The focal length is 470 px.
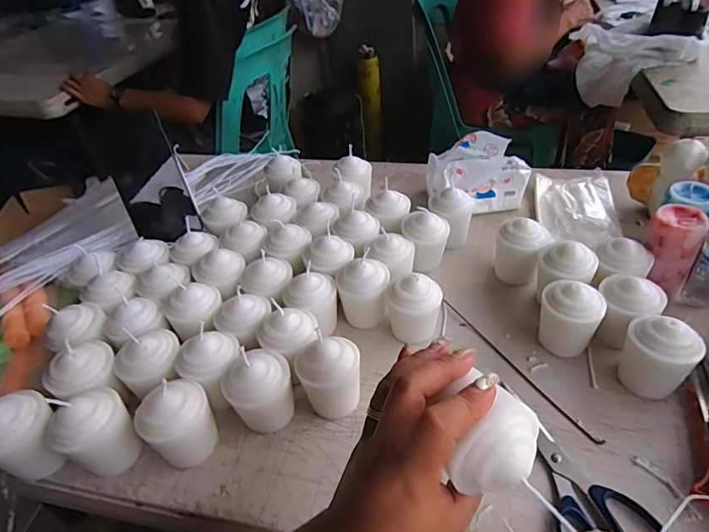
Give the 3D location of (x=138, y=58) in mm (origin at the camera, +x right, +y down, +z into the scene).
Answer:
(-687, -660, 1501)

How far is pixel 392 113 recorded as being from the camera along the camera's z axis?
2.204m

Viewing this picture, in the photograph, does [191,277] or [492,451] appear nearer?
[492,451]

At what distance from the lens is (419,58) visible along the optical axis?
2067mm

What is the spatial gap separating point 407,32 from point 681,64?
124.6 cm

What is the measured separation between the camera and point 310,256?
1.719 feet

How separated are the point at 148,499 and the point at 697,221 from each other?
57.9cm

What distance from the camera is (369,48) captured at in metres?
2.021

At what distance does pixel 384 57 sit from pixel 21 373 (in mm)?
1937

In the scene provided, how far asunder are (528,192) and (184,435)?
1.781 ft

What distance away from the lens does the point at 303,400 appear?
44.7 cm

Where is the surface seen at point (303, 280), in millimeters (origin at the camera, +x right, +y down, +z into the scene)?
(-53, 15, 483)

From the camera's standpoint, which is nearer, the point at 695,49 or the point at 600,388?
the point at 600,388

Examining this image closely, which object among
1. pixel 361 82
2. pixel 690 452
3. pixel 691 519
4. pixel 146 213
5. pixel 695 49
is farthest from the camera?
pixel 361 82

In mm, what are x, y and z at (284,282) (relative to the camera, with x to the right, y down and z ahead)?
(-76, 18, 511)

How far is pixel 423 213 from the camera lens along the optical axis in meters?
0.551

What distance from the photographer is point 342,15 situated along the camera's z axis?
201.8 cm

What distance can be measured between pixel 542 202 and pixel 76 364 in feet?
1.915

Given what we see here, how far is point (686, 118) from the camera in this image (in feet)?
2.817

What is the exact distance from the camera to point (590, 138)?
1.382 m

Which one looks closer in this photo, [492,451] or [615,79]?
[492,451]

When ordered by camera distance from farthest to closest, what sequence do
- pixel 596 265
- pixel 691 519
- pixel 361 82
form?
pixel 361 82 → pixel 596 265 → pixel 691 519

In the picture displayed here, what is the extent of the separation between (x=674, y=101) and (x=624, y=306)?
685 mm
